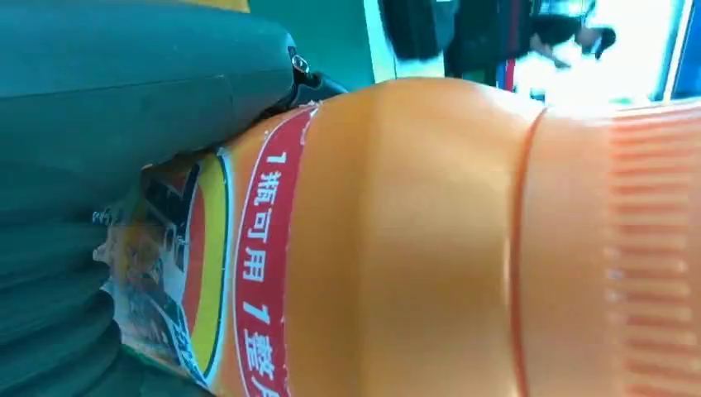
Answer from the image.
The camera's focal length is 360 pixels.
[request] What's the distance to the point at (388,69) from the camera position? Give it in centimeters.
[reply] 83.1 centimetres
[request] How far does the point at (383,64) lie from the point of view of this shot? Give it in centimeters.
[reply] 80.0 centimetres
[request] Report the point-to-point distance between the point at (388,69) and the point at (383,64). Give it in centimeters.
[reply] 3.5 centimetres
